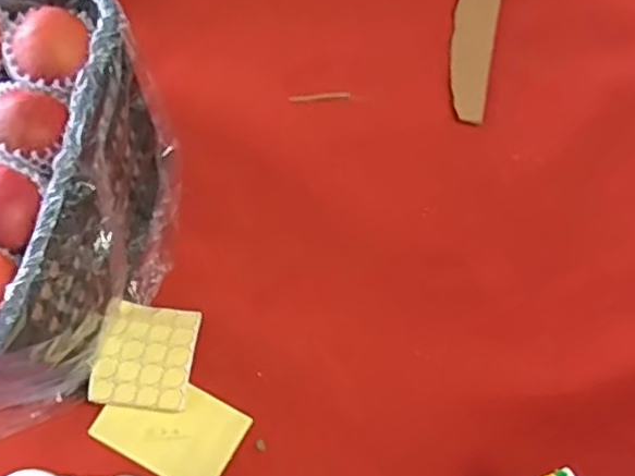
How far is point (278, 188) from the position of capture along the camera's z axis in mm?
939

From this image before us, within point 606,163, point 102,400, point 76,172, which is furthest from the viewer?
point 606,163

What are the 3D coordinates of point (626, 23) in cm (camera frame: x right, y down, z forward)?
(43.0, -29.0, 98.8)

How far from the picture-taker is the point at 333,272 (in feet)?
2.94

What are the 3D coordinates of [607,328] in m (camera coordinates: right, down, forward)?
(0.392, 0.126, 0.897)

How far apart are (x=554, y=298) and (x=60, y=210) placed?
641mm

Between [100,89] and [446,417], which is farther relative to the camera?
[446,417]

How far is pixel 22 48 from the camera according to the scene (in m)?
0.67

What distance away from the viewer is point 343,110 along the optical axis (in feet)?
3.35

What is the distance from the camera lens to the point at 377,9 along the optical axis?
1.09 m

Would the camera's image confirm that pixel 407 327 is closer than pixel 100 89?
No

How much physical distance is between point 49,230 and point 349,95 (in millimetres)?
553

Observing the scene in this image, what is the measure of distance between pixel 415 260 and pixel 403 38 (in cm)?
35.9

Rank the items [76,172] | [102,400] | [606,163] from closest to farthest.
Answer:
[76,172] < [102,400] < [606,163]

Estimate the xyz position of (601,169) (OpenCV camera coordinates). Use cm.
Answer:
(40.0, -9.0, 96.7)

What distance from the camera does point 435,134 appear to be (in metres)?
0.99

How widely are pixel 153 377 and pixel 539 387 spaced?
1.627ft

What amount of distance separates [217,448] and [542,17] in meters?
0.76

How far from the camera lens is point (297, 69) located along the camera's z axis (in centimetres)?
105.4

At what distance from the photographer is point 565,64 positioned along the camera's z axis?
3.242ft

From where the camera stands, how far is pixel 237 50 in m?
1.07

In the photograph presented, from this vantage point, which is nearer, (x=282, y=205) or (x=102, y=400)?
(x=102, y=400)

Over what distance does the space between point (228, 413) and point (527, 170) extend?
1.756 ft
